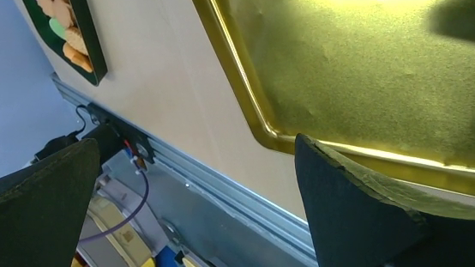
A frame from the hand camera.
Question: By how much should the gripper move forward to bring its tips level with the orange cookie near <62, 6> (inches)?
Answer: 11.2 inches

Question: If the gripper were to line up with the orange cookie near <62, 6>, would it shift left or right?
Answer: Left

